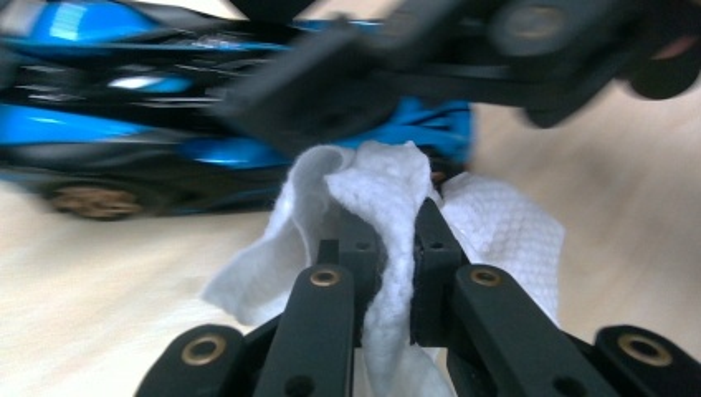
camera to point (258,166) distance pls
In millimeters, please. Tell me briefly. Point (258,166) sits 96 millimetres from the camera.
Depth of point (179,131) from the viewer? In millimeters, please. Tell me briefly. The z-distance from the camera to point (179,131) is 93 millimetres.
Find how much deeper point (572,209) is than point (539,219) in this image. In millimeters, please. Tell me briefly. Seen from the camera, point (572,209) lies further off than point (539,219) by about 35 millimetres.
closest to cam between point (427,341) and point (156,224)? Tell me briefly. Of point (427,341) and point (156,224), the one in front from the camera's view is point (427,341).
